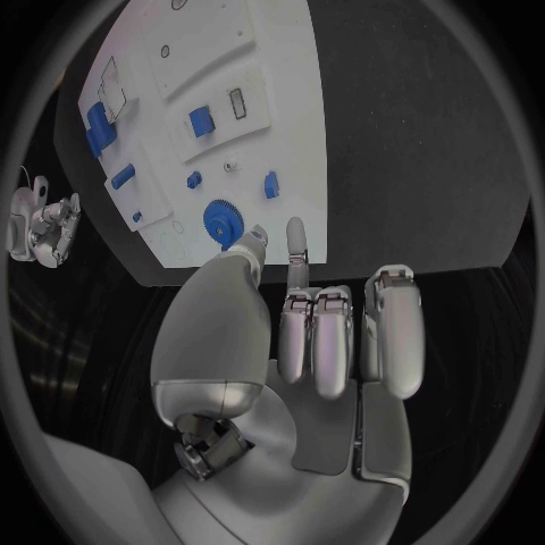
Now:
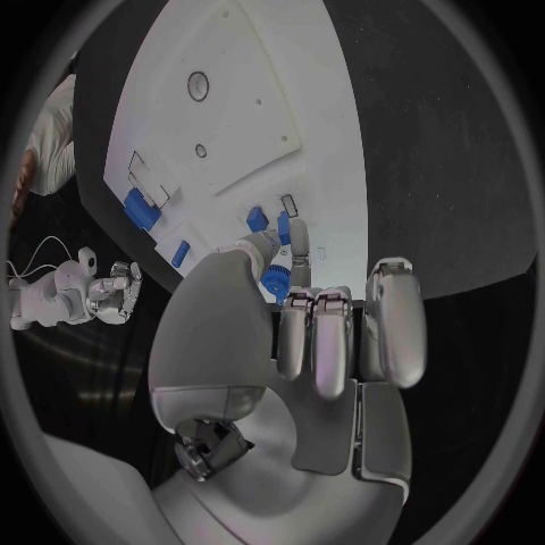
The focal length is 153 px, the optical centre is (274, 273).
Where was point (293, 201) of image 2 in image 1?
[242, 97]
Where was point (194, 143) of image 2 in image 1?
[161, 45]
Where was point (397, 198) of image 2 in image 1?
[359, 113]
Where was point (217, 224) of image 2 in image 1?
[165, 140]
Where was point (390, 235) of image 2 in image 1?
[352, 163]
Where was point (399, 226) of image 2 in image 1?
[362, 151]
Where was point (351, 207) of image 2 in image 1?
[305, 112]
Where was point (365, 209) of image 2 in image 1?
[321, 117]
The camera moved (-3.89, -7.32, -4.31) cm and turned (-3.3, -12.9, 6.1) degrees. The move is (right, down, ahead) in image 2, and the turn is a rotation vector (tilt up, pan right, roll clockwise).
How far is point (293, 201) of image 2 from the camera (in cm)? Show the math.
In image 1: (242, 97)
Lens distortion: too large to triangulate
Estimated depth: about 14.2 cm
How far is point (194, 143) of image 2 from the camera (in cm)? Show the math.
In image 1: (161, 45)
Lens distortion: too large to triangulate
Estimated depth: about 11.5 cm
